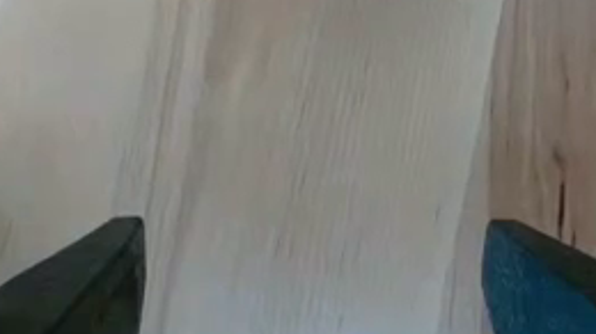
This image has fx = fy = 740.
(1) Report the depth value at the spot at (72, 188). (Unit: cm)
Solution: 20 cm.
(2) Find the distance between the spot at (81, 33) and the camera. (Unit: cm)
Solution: 20 cm.
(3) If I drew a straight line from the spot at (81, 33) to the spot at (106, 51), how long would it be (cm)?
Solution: 1 cm.
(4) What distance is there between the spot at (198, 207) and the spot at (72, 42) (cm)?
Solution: 6 cm.
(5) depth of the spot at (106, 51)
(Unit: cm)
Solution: 20 cm.
